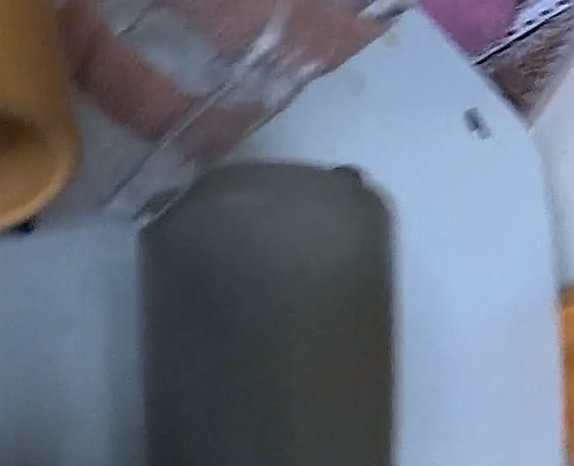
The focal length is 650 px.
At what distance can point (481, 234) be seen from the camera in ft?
1.260

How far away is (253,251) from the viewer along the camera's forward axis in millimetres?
147

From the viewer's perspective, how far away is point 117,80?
16.2cm

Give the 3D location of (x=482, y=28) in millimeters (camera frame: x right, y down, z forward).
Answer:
(214, -227, 671)

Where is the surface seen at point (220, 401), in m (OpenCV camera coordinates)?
(-0.014, 0.037, 0.139)

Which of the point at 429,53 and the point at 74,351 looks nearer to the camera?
the point at 74,351

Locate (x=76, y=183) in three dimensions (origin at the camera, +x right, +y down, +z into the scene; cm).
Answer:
(-6.5, -1.6, 19.6)

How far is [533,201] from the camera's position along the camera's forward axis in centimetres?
47.5

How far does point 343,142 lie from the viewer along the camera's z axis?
0.315m

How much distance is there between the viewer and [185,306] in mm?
149

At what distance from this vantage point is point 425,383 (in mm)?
282

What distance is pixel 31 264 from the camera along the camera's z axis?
0.174 m

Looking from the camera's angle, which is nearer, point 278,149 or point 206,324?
point 206,324

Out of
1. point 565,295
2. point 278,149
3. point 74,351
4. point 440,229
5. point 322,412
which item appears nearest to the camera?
point 322,412

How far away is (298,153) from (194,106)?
0.401ft

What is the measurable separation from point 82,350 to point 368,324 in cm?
8.1

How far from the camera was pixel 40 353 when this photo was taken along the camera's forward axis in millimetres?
165

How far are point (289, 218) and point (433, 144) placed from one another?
25.8 centimetres

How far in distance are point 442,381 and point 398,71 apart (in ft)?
0.659

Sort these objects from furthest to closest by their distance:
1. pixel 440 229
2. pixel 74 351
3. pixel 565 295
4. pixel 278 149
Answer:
pixel 565 295 > pixel 440 229 > pixel 278 149 > pixel 74 351

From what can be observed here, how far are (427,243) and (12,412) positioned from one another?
233 millimetres

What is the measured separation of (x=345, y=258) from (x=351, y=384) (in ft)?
0.094
